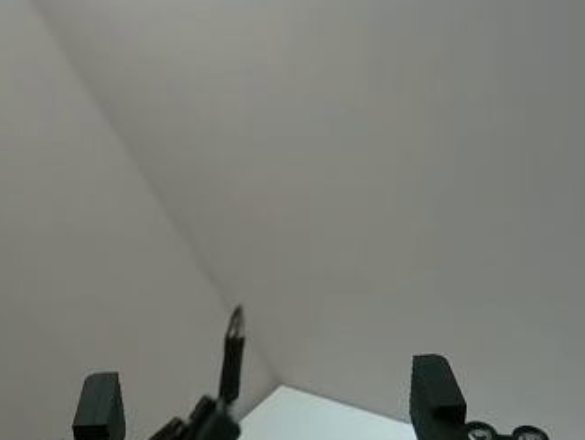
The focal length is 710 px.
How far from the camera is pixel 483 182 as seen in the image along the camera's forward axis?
475 mm

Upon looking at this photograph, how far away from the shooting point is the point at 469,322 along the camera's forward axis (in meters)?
0.588

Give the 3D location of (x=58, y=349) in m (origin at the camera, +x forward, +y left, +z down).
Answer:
(0.892, 0.299, 0.164)

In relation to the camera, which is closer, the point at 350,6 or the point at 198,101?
the point at 350,6

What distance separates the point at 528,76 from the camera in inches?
15.58

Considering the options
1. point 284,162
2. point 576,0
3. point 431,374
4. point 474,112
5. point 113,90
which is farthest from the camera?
point 113,90

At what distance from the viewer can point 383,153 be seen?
54.0 cm

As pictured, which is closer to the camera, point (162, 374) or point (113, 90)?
point (113, 90)

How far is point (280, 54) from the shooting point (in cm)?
56.1

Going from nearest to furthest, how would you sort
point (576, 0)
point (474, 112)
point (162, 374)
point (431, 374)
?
point (431, 374), point (576, 0), point (474, 112), point (162, 374)

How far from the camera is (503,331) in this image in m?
0.559

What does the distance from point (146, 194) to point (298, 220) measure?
334mm

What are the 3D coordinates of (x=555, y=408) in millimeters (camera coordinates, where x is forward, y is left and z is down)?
(571, -204, 146)

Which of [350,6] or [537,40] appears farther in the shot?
[350,6]

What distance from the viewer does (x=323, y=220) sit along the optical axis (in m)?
0.668

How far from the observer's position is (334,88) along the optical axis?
1.760 feet

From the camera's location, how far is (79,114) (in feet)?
3.026

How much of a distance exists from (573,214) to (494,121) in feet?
0.239

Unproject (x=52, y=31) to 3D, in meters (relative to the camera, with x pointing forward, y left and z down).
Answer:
(0.905, 0.317, -0.250)

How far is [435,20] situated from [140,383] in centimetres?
68.8

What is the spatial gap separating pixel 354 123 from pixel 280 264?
0.293m

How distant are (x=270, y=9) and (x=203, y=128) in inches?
9.07

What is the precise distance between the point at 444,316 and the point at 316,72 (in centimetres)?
23.3
